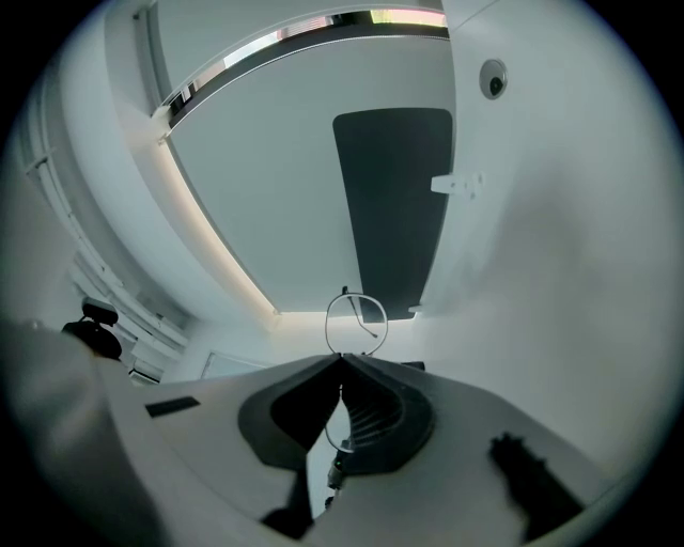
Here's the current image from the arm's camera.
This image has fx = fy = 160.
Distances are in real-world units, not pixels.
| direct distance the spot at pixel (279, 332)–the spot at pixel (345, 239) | 0.895 m |
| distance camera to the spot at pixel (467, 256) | 0.306 m |
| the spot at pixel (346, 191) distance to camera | 0.345 m |
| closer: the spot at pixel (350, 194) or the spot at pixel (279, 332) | the spot at pixel (350, 194) |
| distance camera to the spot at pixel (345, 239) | 0.637 m |
